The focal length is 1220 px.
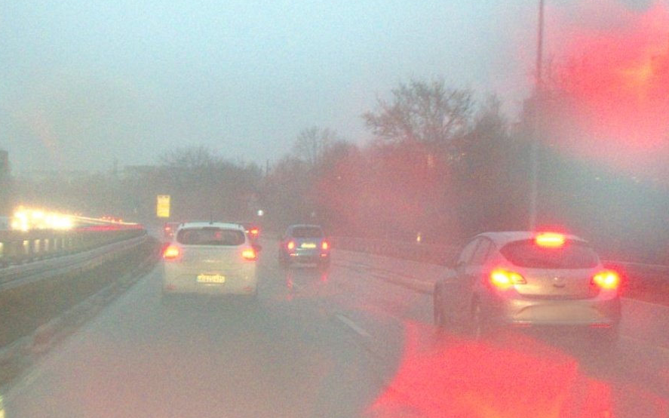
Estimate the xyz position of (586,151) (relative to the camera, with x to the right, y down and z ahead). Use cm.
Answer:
(294, -64, 1445)

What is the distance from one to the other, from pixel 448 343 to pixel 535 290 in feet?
3.84

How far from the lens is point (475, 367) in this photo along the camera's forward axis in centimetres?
1445

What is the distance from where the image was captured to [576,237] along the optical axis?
581 inches

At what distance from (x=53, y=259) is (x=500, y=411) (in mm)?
12783

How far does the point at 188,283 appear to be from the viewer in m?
20.3

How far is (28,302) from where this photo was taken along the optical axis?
67.0 feet

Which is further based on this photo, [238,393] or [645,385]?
[238,393]

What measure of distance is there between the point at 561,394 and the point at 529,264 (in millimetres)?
1482

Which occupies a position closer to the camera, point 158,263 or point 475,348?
point 475,348

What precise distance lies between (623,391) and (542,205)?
2.25 m

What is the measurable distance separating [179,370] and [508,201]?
7.85 meters

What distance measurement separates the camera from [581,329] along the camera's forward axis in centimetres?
1437

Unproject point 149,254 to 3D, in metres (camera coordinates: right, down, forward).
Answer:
(-3.11, 0.73, 20.30)

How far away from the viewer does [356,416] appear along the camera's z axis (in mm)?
9682

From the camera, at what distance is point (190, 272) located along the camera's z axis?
20.4 meters

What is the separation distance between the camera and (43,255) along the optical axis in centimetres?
2310

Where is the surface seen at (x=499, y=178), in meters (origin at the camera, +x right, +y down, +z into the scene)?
(1.94, -0.34, 14.47)

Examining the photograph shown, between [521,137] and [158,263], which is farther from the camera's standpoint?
[158,263]

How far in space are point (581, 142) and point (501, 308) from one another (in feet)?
6.82

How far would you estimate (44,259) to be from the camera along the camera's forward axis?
23016mm
